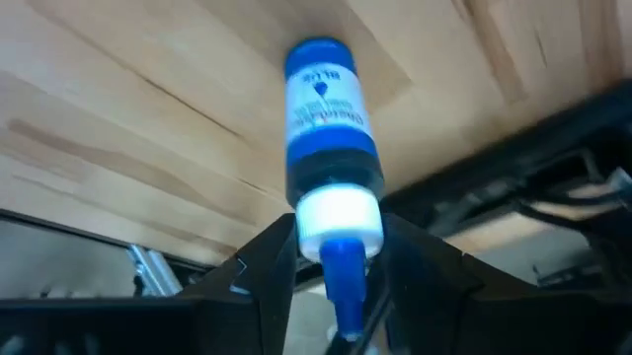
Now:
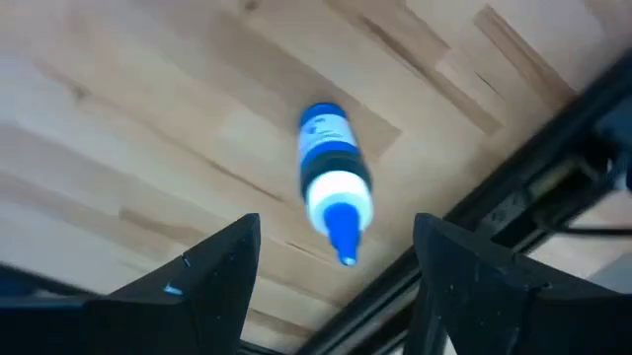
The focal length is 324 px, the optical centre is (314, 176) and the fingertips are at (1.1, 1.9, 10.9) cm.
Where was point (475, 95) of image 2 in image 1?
[516, 54]
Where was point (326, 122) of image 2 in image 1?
[341, 83]
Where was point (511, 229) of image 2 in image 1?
[485, 206]
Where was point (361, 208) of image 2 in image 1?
[369, 246]
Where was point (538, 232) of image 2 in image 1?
[508, 210]
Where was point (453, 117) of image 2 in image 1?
[479, 77]
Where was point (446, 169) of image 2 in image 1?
[446, 133]
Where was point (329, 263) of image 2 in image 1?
[277, 199]
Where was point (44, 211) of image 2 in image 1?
out of view
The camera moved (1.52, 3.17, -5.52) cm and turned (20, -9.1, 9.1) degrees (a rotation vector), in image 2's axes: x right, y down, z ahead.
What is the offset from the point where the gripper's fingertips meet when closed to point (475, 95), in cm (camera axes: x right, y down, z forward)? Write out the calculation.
Same point in image 1: (516, 54)
Lens distortion: small
Corrected for the turn = (516, 54) rotated by (-20, 9.1, -9.1) degrees = (559, 131)
Parallax in x = 559 - 475 = 84 px
Pixels from centre = 559 - 314 = 245 px
Depth = (focal length · move right - pixels from centre · move ahead) / parallax = (324 · 1.52 - 245 · (-5.52)) / 84 = (492.48 - (-1352.4)) / 84 = 1844.88 / 84 = 22.0 cm
Right of the camera ≈ 11.1 cm
Down from the camera ≈ -5.6 cm
Offset = (right, down, depth) - fingertips = (11.1, -5.6, 22.0) - (1.1, 1.9, 10.9) = (10.0, -7.5, 11.1) cm
Between the fingers? no
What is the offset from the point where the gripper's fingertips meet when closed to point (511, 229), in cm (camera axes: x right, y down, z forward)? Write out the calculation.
Same point in image 1: (485, 206)
Lens distortion: small
Corrected for the turn = (485, 206) rotated by (-20, 9.1, -9.1) degrees = (591, 300)
Parallax in x = 591 - 511 = 80 px
Pixels from centre = 591 - 314 = 277 px
Depth = (focal length · move right - pixels from centre · move ahead) / parallax = (324 · 1.52 - 277 · (-5.52)) / 80 = (492.48 - (-1529.04)) / 80 = 2021.52 / 80 = 25.3 cm
Right of the camera = (x - centre x) · depth / focal length = (511 - 314) · 25.3 / 324 = 15.4 cm
Down from the camera = (y - centre y) · depth / focal length = (229 - 176) · 25.3 / 324 = 4.1 cm
Offset = (right, down, depth) - fingertips = (15.4, 4.1, 25.3) - (1.1, 1.9, 10.9) = (14.3, 2.2, 14.4) cm
Between the fingers? no
